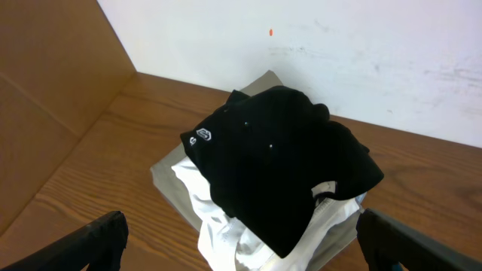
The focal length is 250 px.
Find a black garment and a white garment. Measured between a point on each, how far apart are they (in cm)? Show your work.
Black garment: at (266, 147), depth ~ 31.5 cm
White garment: at (233, 249), depth ~ 28.7 cm
Difference across the image ~ 12.5 cm
Depth difference = 31.5 - 28.7 = 2.8 cm
Straight-line distance = sqrt(difference across the image**2 + depth difference**2) = sqrt(12.5**2 + 2.8**2) = 12.8 cm
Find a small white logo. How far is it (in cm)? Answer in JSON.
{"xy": [203, 132], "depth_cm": 34.5}
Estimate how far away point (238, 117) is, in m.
0.340
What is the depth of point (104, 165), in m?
0.479
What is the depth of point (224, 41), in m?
0.453
